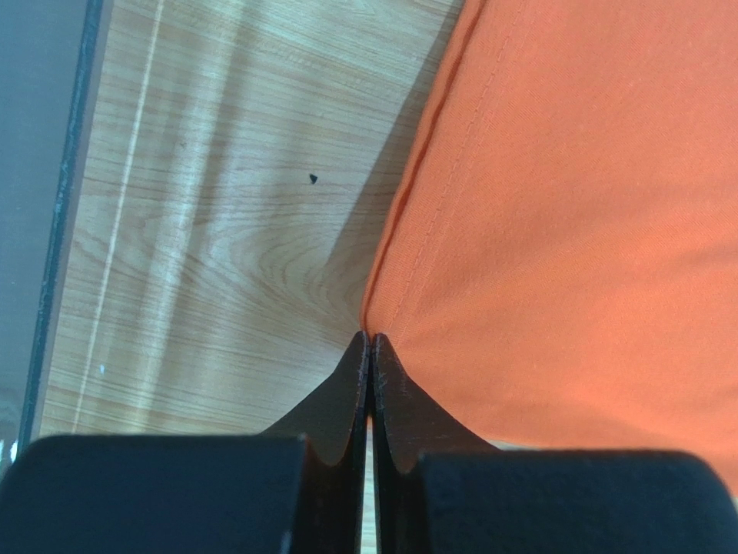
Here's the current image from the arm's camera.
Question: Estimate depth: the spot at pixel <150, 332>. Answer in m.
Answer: about 0.161m

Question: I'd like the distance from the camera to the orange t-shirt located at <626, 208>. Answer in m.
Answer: about 0.175m

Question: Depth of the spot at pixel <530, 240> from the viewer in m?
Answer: about 0.172m

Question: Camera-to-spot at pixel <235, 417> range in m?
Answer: about 0.176m

